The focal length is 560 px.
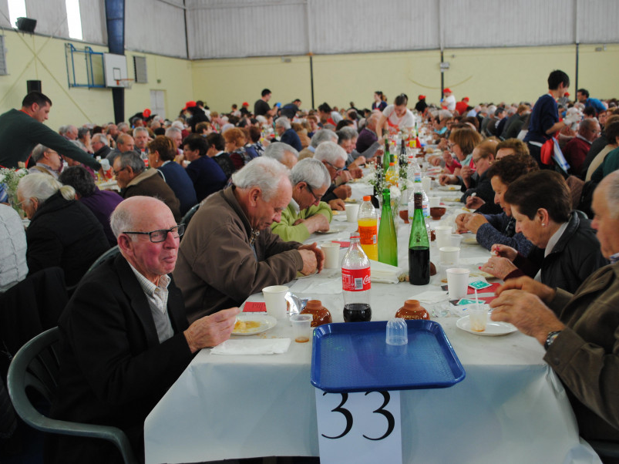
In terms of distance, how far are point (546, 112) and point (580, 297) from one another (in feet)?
16.2

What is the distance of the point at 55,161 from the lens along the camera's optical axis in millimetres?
5467

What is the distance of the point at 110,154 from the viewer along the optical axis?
6483 mm

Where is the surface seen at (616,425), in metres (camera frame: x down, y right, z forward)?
(0.44, 0.70, 1.26)

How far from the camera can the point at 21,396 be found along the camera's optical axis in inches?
62.3

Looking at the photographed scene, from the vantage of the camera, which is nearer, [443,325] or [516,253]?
[443,325]

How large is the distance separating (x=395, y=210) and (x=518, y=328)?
1894 millimetres

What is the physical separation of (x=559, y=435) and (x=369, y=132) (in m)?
6.98

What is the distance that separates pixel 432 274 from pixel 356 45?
16.7m

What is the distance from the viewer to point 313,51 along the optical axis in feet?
59.1

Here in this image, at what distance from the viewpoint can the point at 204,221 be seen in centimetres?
221

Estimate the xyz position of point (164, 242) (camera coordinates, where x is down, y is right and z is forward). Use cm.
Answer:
(3, -44, 172)

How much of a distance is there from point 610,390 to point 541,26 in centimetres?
1831

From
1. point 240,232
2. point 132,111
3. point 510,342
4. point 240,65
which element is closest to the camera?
point 510,342

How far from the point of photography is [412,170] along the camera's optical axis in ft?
16.1

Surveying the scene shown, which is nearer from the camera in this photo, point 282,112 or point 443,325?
point 443,325

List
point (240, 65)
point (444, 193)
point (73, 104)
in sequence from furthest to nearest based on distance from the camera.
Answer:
point (240, 65), point (73, 104), point (444, 193)

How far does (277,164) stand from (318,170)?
0.70 metres

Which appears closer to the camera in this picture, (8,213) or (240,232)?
(240,232)

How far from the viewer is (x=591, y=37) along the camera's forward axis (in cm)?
1697

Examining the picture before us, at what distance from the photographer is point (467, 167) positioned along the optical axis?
15.5 ft

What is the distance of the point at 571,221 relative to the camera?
206 cm

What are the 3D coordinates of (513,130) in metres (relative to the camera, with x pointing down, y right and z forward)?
(-1.49, 3.00, 8.21)
